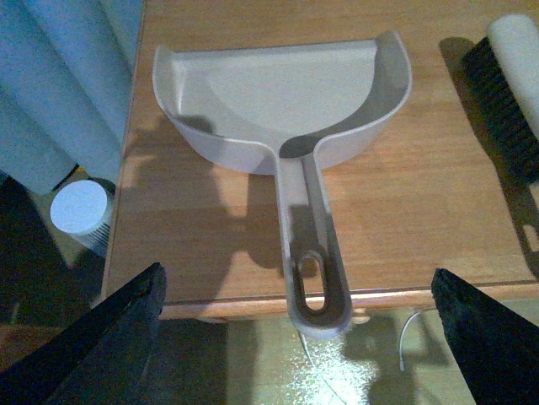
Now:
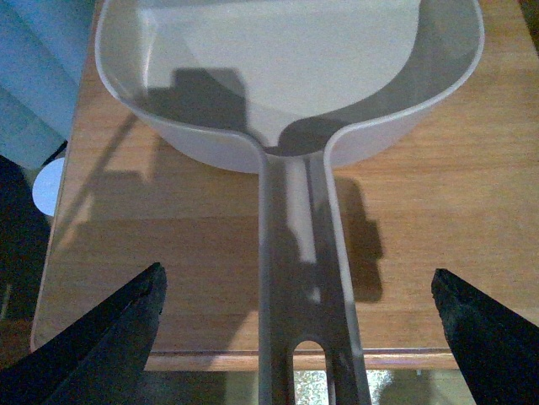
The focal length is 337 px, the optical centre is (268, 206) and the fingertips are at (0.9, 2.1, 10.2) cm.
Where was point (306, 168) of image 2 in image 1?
[302, 165]
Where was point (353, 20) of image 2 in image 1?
[329, 68]
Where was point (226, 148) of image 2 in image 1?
[248, 153]
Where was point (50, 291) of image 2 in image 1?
[116, 261]
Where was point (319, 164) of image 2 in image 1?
[310, 160]
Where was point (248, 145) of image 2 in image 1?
[264, 150]
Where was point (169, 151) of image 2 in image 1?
[200, 161]
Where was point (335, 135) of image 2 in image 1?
[320, 141]
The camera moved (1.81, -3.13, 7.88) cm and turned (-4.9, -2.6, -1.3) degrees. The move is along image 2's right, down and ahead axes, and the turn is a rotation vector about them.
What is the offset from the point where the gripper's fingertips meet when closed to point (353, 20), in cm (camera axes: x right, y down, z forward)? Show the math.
Same point in image 1: (329, 68)
Lens distortion: small, but there's too little parallax to triangulate reliably
Depth ≈ 24.3 cm
Right of the camera = (x - centre x) * depth / focal length = (353 - 268) * 24.3 / 337 = 6.1 cm
Down from the camera = (y - centre y) * depth / focal length = (20 - 206) * 24.3 / 337 = -13.4 cm
From the fingertips = (right, down, depth) - fingertips = (6.1, -13.4, 24.3) - (0.9, 2.1, 10.2) = (5.2, -15.5, 14.1) cm
Between the fingers? no
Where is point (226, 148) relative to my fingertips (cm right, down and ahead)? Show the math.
Same point in image 1: (248, 153)
Lens distortion: small
Corrected for the turn = (248, 153) rotated by (4.9, 2.6, 1.3) degrees = (265, 123)
Shift in x = 265 - 226 = 39 px
Pixels from centre = 265 - 268 = -3 px
Depth = (focal length * move right - pixels from centre * move ahead) / shift = (337 * 1.81 - (-3) * 7.88) / 39 = (609.97 - (-23.64)) / 39 = 633.61 / 39 = 16.2 cm
Right of the camera = (x - centre x) * depth / focal length = (226 - 268) * 16.2 / 337 = -2.0 cm
Down from the camera = (y - centre y) * depth / focal length = (148 - 206) * 16.2 / 337 = -2.8 cm
From the fingertips = (right, down, depth) - fingertips = (-2.0, -2.8, 16.2) - (0.9, 2.1, 10.2) = (-2.9, -4.9, 6.0) cm
Between the fingers? no
